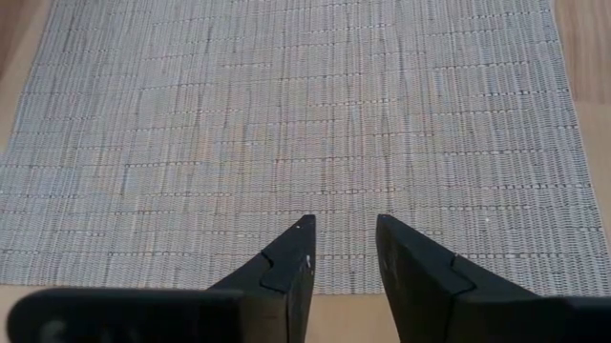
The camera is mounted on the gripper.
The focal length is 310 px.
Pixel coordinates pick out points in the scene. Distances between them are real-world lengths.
How far off is point x=181, y=220 from point x=151, y=187? Round it.
About 0.03 metres

Need depth of point x=20, y=16 from the camera. Round it.
About 0.24 metres

Camera distance of point x=181, y=220? Round it.
About 0.18 metres

Is point x=565, y=175 more than 0.07 metres from where the picture was taken? (yes/no)
Yes

Camera distance of point x=82, y=191? Round it.
About 0.20 metres

Give me the depth of point x=559, y=195. Round it.
About 0.16 metres

What distance separates point x=326, y=171 from the camera? Round it.
About 0.18 metres

Give me the range from the camera to point x=151, y=187. Round it.
About 0.19 metres

